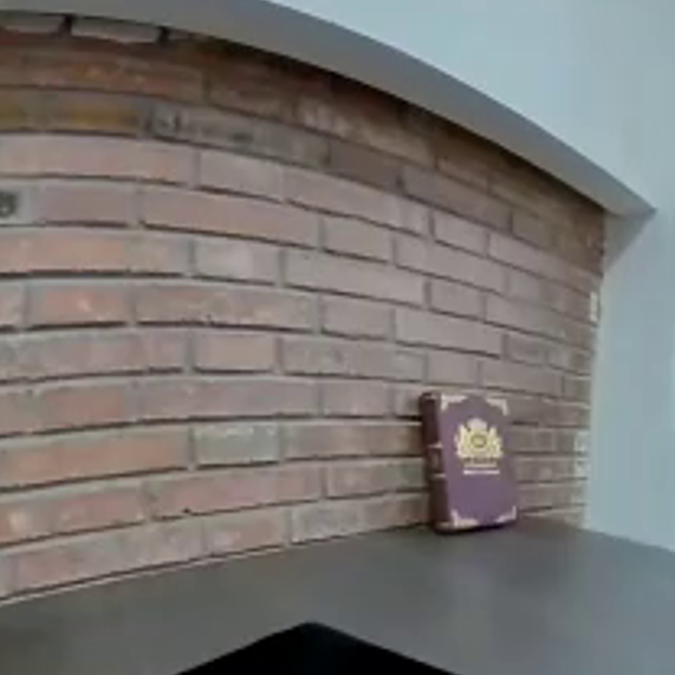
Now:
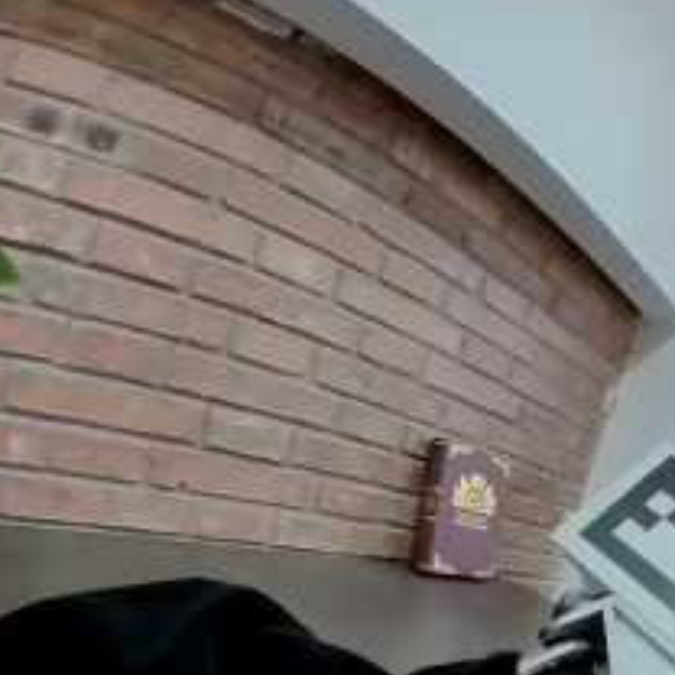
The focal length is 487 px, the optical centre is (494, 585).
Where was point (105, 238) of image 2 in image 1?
[38, 297]
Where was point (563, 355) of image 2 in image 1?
[533, 273]
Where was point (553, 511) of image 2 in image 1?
[563, 435]
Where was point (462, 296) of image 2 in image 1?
[412, 242]
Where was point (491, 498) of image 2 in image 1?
[495, 439]
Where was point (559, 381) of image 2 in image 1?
[536, 301]
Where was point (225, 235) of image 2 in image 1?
[154, 254]
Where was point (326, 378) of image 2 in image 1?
[296, 364]
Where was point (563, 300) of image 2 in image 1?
[519, 216]
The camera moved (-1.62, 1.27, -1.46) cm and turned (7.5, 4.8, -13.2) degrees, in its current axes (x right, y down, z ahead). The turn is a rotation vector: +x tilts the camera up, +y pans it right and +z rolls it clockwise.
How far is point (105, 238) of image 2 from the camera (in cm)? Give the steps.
Same point in image 1: (38, 297)
Lens distortion: too large to triangulate
Depth by eye ≈ 39.2 cm
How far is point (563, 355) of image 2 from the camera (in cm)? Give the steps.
Same point in image 1: (533, 273)
Lens distortion: too large to triangulate
Depth by eye ≈ 96.8 cm
